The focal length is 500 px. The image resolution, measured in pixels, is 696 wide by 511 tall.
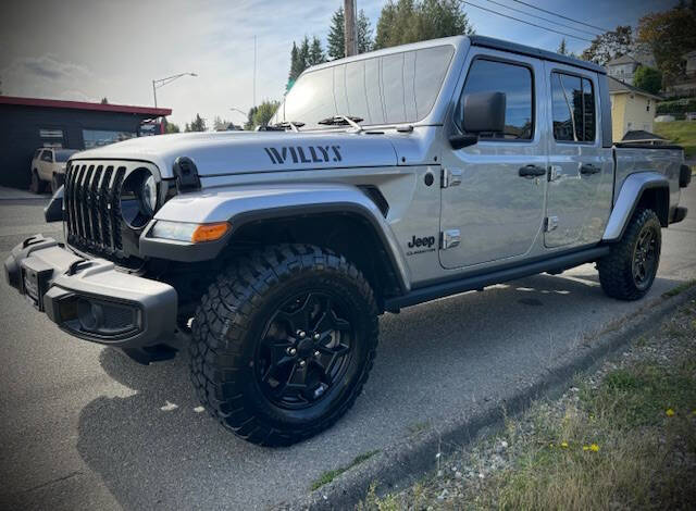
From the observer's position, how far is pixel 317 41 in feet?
232

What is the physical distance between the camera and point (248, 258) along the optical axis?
2.24 metres

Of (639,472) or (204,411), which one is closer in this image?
(639,472)

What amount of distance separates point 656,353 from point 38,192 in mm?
20773

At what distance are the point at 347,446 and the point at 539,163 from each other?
240 cm

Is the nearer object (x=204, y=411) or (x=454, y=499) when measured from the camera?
(x=454, y=499)

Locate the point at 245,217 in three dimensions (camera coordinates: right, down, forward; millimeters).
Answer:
(-423, -155, 2049)

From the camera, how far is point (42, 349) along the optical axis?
3.51 m

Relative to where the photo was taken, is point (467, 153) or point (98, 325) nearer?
point (98, 325)

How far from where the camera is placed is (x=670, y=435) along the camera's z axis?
7.52 feet

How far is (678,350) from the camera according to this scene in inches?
132

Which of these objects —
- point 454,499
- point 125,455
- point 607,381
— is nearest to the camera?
point 454,499

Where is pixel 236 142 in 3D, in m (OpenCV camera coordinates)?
(-0.51, -0.51, 2.26)

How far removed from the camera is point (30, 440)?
2406 mm

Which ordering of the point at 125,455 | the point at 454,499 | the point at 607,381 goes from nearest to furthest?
the point at 454,499 < the point at 125,455 < the point at 607,381

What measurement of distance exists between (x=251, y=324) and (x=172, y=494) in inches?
29.9

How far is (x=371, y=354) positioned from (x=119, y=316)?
1.21 metres

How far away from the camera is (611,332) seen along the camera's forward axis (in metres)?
3.59

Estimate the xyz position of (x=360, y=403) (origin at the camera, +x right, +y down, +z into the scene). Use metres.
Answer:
(0.07, 0.84, 2.80)

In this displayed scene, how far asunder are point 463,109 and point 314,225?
1103 mm

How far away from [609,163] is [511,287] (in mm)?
1593

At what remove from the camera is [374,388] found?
298 centimetres

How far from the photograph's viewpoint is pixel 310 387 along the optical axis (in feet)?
7.97
